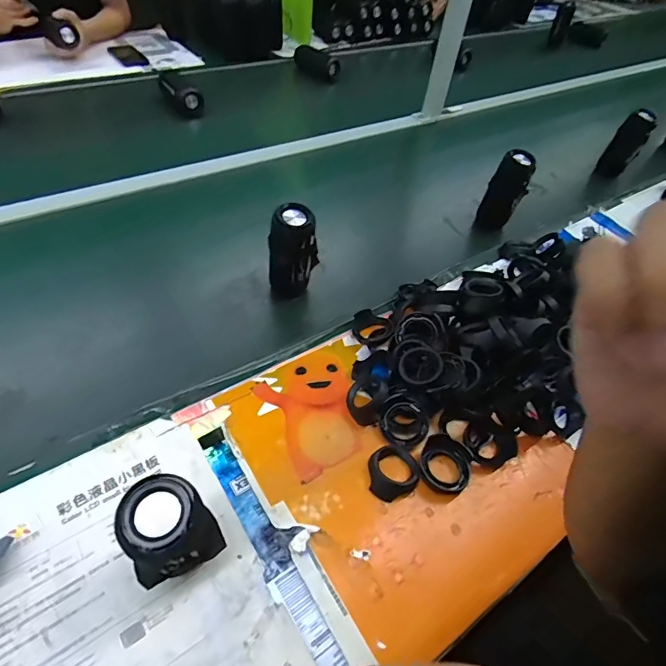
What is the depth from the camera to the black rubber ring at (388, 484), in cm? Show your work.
Edges: (391, 444), (391, 502)
True size parallel to the image plane ≈ 6.8 cm
Size in pixels = 502 - 444 = 58 px
Focal length ≈ 430 px
Depth = focal length · true size / size in pixels = 430 · 6.8 / 58 = 50.4 cm
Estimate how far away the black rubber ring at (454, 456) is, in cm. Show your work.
Edges: (445, 434), (445, 494)
True size parallel to the image plane ≈ 7.2 cm
Size in pixels = 494 - 434 = 60 px
Depth = focal length · true size / size in pixels = 430 · 7.2 / 60 = 51.6 cm
